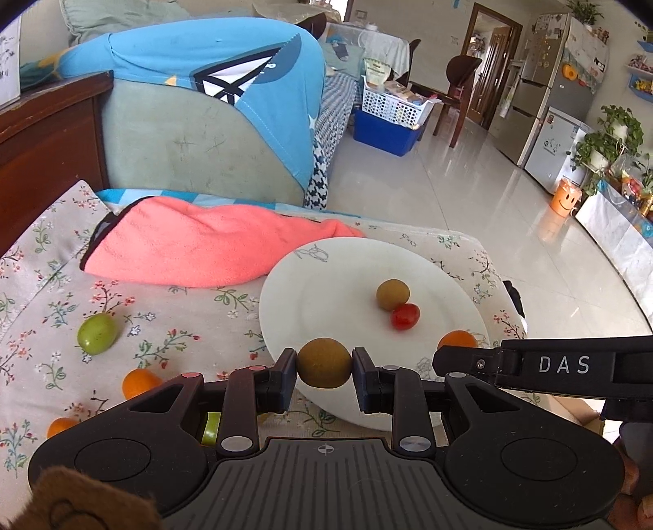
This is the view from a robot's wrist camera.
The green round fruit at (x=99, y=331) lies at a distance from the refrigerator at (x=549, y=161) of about 119.1 in.
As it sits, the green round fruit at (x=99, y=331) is 1.0 in tall.
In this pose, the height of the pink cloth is 1.5 in.
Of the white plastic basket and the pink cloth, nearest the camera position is the pink cloth.
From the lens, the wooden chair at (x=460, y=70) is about 70.6 in away.
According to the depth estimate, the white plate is 11.0 in from the camera.
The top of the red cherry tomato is 0.9 in above the tabletop.
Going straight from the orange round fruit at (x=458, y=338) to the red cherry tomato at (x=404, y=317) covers 3.0 in.
